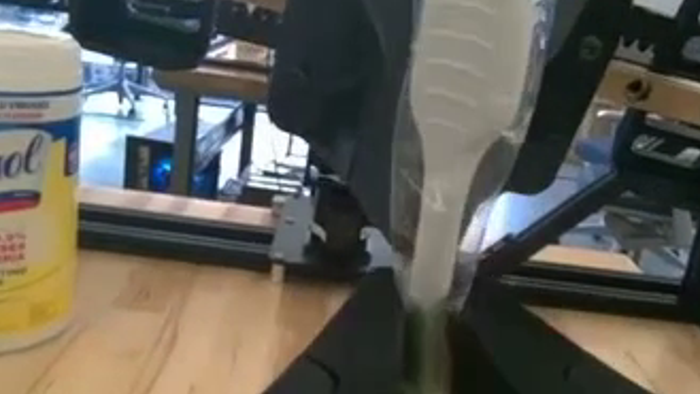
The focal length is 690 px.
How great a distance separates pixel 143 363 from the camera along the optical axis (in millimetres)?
483

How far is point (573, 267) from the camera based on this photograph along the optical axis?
719mm

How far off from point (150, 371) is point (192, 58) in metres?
0.343

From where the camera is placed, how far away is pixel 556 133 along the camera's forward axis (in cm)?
16.0

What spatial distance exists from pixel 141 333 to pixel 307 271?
0.585 feet

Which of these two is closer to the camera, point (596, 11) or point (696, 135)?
point (596, 11)

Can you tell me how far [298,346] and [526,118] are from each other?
1.531 feet

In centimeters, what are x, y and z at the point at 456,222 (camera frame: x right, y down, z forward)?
(1.4, 0.3, 9.2)

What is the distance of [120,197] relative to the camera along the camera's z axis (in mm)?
791

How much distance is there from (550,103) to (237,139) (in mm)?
2899

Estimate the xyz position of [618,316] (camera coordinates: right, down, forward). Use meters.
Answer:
(0.260, 0.115, 0.664)

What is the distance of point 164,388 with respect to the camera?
45.9 centimetres

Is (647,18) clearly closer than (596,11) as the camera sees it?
No

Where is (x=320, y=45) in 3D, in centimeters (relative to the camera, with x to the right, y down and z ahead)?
(-0.7, -3.4, 15.3)

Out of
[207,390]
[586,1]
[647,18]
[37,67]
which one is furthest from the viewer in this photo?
[207,390]

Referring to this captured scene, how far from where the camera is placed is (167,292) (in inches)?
23.31

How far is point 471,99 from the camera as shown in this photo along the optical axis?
86 millimetres

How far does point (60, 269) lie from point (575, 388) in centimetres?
46.7

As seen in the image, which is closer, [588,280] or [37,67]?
[37,67]

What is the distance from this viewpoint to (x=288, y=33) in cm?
15.5

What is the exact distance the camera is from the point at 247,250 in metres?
0.662

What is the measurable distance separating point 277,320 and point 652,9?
45.0 centimetres

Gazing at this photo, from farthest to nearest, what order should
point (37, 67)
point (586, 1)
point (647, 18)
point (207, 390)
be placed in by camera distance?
point (207, 390) → point (37, 67) → point (647, 18) → point (586, 1)
